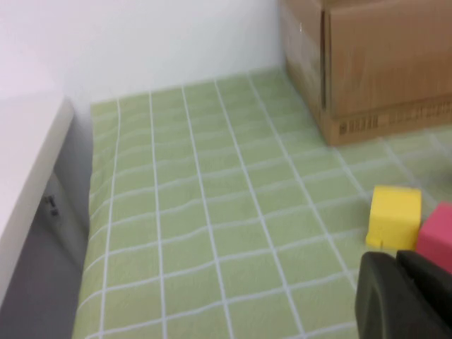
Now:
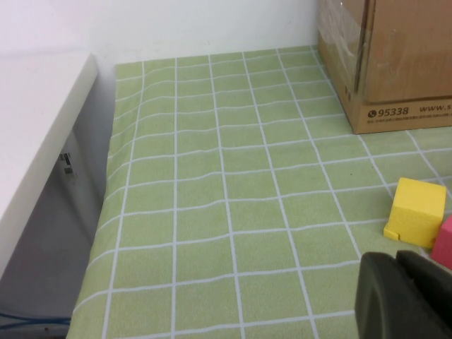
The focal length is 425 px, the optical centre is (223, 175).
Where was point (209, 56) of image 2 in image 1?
[182, 86]
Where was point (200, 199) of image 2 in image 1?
[183, 228]
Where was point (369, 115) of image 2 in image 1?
[341, 127]
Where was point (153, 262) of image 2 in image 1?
[141, 298]
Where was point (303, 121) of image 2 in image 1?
[278, 140]
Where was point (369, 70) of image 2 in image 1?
[334, 85]
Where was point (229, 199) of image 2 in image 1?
[212, 225]
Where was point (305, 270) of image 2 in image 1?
[293, 288]
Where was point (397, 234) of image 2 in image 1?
[380, 241]
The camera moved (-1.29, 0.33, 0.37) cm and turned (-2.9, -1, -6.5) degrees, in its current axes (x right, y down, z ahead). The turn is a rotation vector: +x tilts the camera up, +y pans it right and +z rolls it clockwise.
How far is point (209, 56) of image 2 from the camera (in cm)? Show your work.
Same point in image 1: (182, 86)
Lens distortion: small
Corrected for the turn = (182, 86) rotated by (2.9, 1, 6.5) degrees = (201, 60)
Disparity in x = 201 - 209 = -8 px, too small to triangulate
Estimated depth ≈ 61.6 cm
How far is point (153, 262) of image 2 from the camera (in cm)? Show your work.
Same point in image 1: (141, 298)
Lens distortion: small
Corrected for the turn = (141, 298) rotated by (2.9, 1, 6.5) degrees = (138, 265)
Disparity in x = 138 - 153 = -15 px
Pixels from centre = 138 - 223 = -85 px
Depth = (focal length × move right - pixels from centre × move ahead) / disparity = (425 × (-1.29) - (-85) × 0.37) / (-15) = (-548.25 - (-31.45)) / (-15) = -516.8 / (-15) = 34.5 cm
